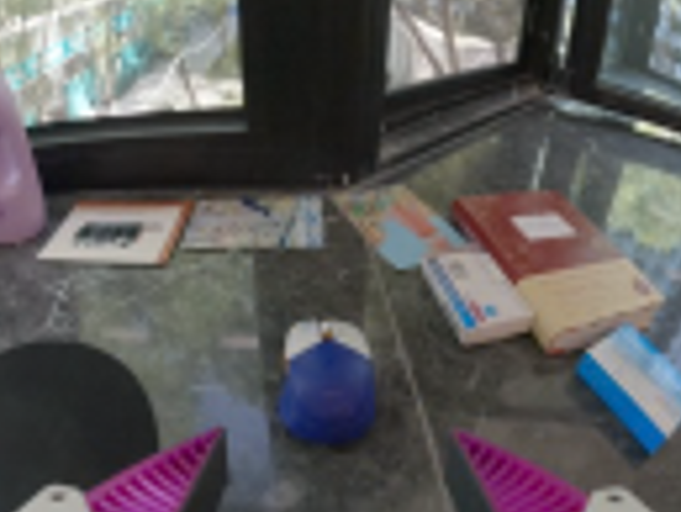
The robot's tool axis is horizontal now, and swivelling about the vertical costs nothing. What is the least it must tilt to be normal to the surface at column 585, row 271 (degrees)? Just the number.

89

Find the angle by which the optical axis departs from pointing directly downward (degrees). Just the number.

53

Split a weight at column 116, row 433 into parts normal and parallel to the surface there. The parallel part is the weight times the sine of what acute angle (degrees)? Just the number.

0

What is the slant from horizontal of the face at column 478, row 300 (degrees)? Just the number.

2

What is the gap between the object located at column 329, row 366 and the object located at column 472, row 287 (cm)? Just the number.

8

